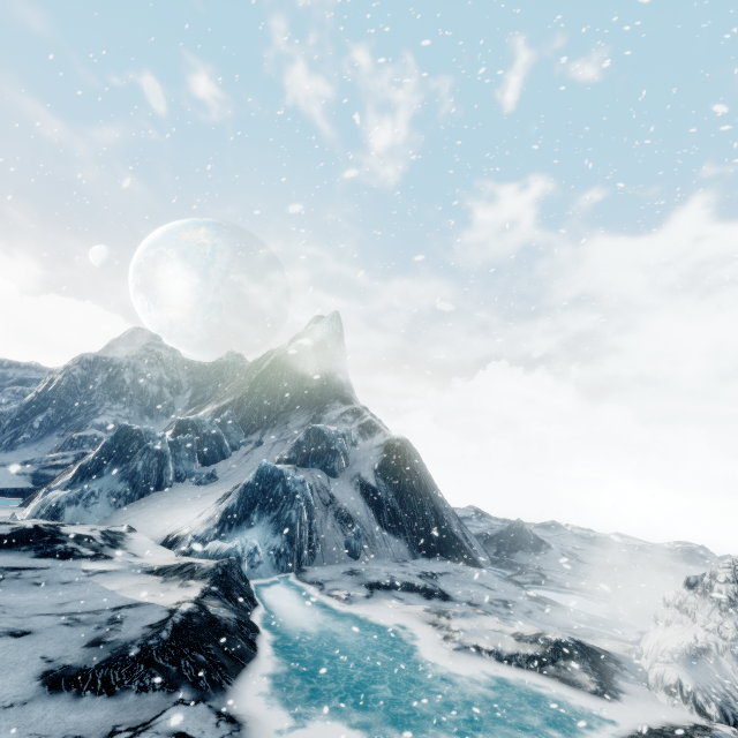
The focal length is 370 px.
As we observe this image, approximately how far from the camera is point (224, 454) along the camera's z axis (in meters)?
38.8

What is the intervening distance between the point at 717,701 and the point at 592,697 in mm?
3843

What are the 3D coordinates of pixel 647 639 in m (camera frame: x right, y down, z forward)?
(12.35, 11.99, 16.36)

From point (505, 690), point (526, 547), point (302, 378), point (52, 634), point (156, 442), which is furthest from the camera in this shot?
point (302, 378)

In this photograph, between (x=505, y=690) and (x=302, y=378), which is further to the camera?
(x=302, y=378)

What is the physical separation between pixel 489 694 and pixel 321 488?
2066 cm

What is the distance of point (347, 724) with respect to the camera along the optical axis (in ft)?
29.3

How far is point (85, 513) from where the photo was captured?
2497cm

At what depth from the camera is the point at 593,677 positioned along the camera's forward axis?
12359mm

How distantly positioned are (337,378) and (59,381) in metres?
53.1

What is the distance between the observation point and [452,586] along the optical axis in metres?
22.7

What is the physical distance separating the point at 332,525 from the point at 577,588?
18.9 m

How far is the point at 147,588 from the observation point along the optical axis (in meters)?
14.3

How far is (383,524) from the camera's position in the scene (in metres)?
29.9

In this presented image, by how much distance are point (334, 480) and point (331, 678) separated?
70.4 ft

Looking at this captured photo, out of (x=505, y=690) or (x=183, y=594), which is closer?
(x=505, y=690)

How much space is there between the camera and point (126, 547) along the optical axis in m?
20.5

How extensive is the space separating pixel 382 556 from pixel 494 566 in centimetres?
1274

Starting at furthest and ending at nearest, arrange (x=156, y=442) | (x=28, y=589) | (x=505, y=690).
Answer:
1. (x=156, y=442)
2. (x=28, y=589)
3. (x=505, y=690)

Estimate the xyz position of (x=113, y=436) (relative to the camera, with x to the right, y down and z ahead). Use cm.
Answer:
(-2173, 574, 3139)

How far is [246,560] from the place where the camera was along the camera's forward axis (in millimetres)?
19812

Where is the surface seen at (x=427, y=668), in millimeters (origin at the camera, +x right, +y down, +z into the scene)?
(1949, 10016, 12352)
